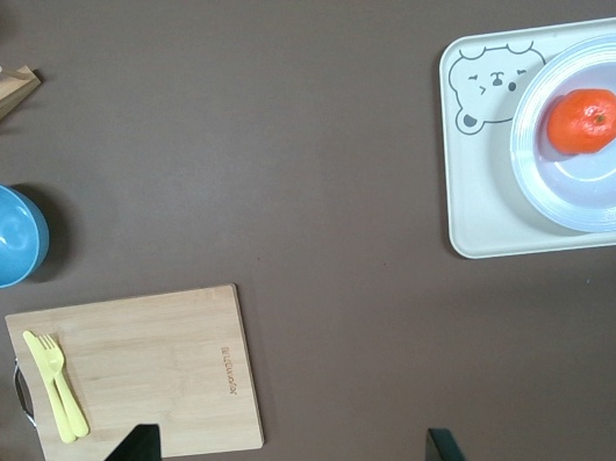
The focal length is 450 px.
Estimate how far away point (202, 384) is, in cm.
62.5
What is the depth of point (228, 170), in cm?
58.2
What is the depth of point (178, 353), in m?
0.618
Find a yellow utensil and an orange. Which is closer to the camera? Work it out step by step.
Yellow utensil: pixel (37, 351), depth ≈ 62.3 cm
Orange: pixel (586, 121), depth ≈ 49.7 cm
Compare the depths: 49.7 < 62.3
Closer: orange
